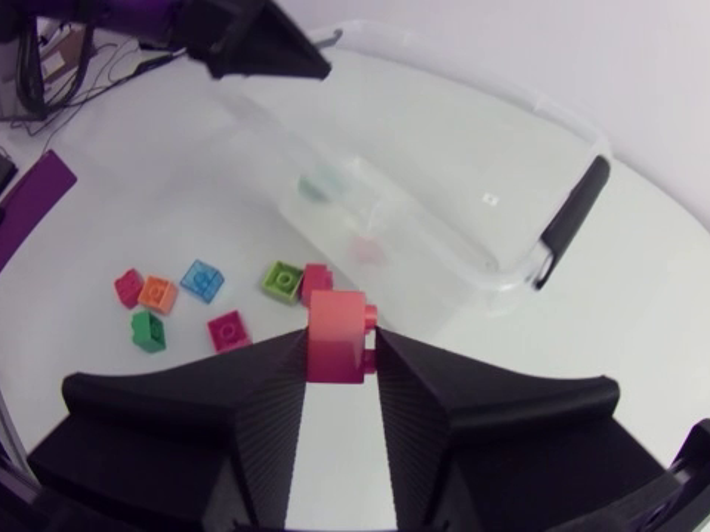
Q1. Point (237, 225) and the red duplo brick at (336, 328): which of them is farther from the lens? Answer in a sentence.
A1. Of point (237, 225) and the red duplo brick at (336, 328), the more remote from the camera is point (237, 225).

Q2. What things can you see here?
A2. I can see colourful toy bricks, a clear plastic container, black gripper fingers and some cables on a white surface.

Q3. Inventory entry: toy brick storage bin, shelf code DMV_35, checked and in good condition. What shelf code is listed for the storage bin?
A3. The listed shelf code is DMV_35.

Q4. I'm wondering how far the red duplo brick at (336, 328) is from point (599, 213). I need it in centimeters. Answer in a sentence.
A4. From point (599, 213) to the red duplo brick at (336, 328) it is 45.1 centimeters.

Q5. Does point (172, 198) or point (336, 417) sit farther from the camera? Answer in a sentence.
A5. Of the two, point (172, 198) and point (336, 417), the farther is point (172, 198).

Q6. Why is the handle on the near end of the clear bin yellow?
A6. It isn't yellow; it's black.

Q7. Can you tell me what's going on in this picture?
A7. A black gripper is holding a toy brick above a white surface, with more bricks and a clear plastic container around it.

